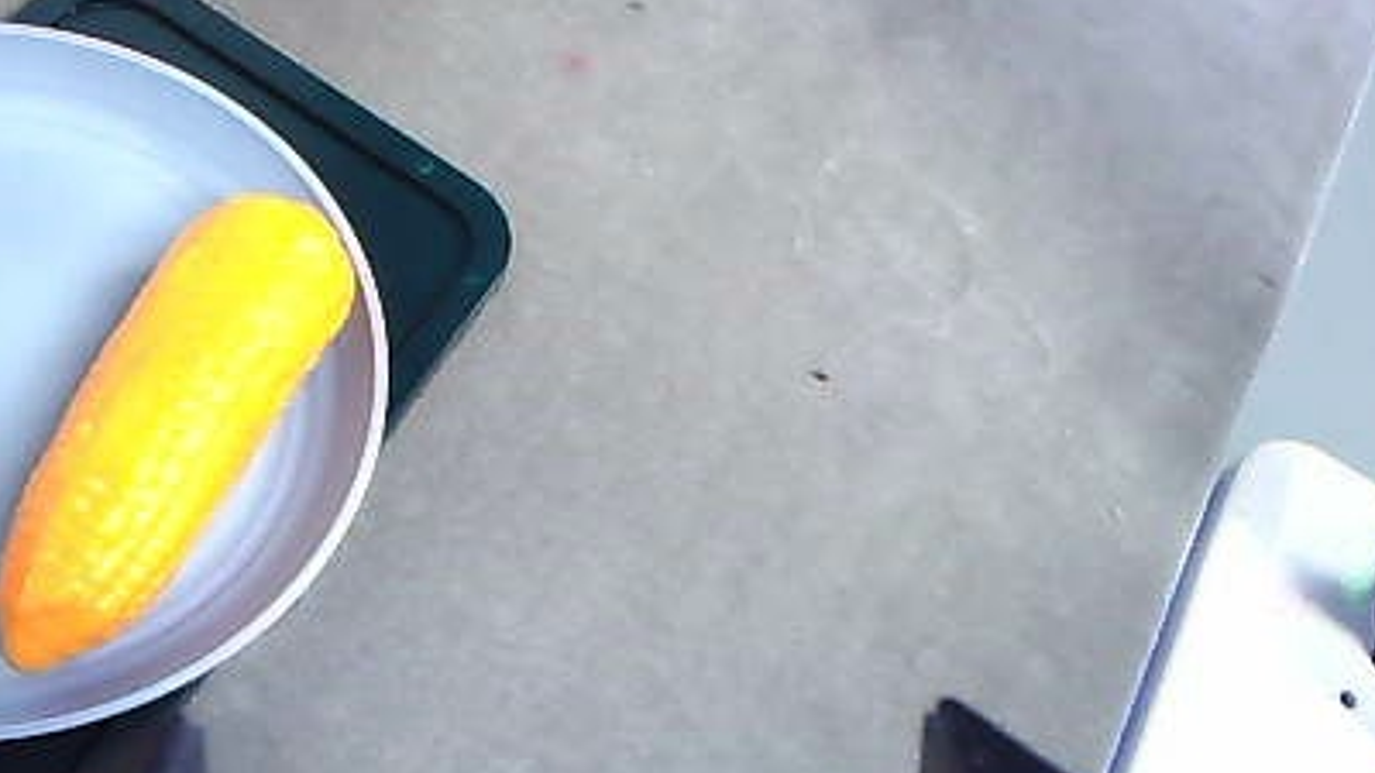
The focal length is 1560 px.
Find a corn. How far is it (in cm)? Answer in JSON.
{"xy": [187, 389], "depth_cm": 38.9}
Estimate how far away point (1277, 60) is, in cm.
61.8
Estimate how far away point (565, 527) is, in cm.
44.9
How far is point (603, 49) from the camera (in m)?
0.53
